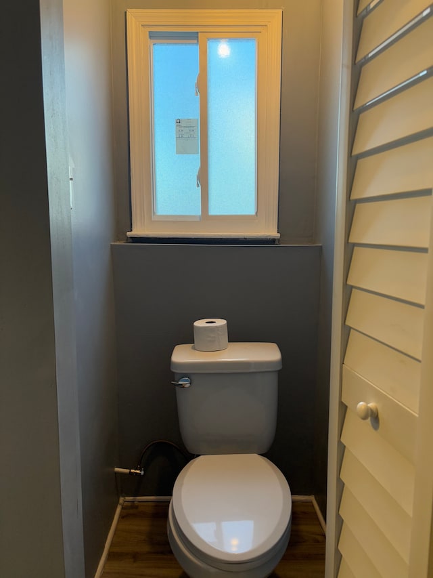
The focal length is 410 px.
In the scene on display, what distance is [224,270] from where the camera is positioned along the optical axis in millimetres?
1740

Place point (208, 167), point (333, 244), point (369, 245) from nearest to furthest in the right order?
1. point (369, 245)
2. point (333, 244)
3. point (208, 167)

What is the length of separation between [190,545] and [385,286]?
2.91 ft

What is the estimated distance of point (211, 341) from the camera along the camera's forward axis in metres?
1.54

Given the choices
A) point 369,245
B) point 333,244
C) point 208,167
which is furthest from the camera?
point 208,167

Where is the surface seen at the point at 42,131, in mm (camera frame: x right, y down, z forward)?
(-313, -282, 739)

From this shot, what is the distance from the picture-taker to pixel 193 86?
5.80ft

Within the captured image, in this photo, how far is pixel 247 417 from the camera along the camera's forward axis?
4.97 ft

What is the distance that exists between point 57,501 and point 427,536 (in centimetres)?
66

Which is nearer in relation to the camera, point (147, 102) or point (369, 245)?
point (369, 245)

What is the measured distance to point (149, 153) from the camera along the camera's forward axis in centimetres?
177

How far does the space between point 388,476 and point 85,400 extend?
3.20 feet

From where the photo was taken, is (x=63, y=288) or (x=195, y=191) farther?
(x=195, y=191)

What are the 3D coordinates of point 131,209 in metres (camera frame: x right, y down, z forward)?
(-0.37, -0.35, 1.81)

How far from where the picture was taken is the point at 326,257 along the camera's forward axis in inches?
64.6

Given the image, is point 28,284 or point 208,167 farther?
point 208,167

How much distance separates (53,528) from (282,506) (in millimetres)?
655

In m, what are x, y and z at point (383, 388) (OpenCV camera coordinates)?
(0.27, 0.16, 0.67)

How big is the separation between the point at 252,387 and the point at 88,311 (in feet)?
2.11

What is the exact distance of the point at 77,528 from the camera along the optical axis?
3.00 ft

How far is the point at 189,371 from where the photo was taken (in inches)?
58.4

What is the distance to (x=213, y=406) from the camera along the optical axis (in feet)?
4.95

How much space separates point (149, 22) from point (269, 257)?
1.08 meters
